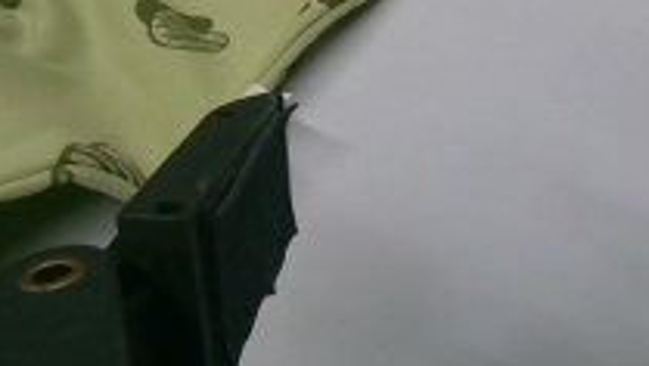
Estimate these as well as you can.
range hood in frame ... No
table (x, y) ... column 582, row 60
